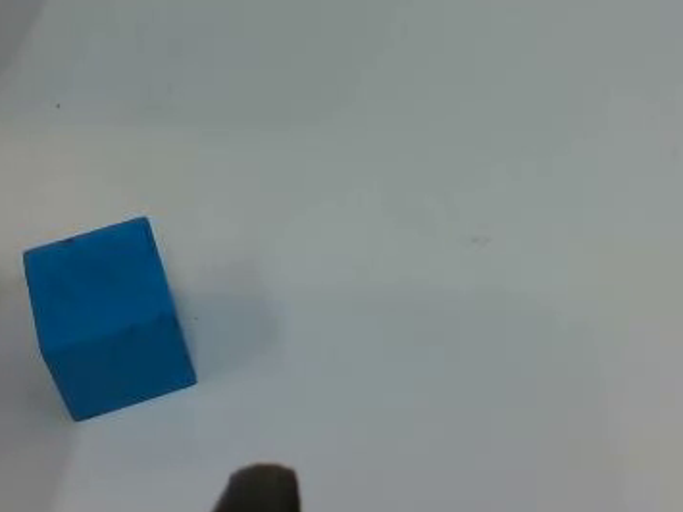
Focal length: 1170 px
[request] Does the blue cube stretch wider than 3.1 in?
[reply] no
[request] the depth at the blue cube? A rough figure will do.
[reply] 17 in
